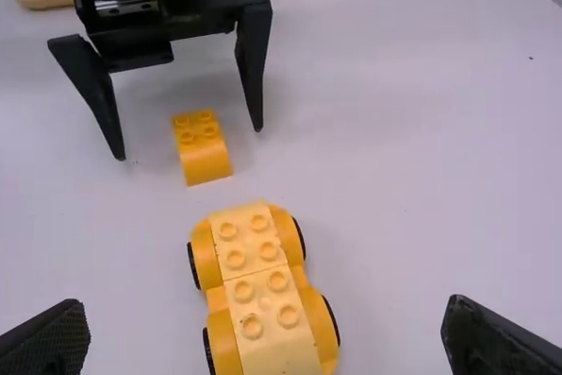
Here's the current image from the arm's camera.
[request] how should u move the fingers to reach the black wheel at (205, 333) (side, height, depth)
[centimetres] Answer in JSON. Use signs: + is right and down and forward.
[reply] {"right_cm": -2.7, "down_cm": 6.2, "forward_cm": 5.1}
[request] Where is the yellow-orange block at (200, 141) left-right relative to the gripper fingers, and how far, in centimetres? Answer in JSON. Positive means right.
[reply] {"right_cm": -4.2}
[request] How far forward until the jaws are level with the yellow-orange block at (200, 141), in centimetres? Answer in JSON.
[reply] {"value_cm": 16.6}
